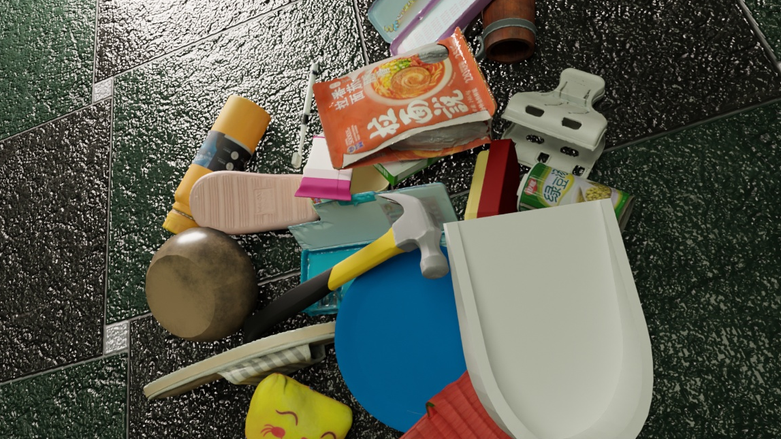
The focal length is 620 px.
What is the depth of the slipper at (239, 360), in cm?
80.0
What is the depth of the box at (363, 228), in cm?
81.8
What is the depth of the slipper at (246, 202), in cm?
92.1
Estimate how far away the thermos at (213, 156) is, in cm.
98.0
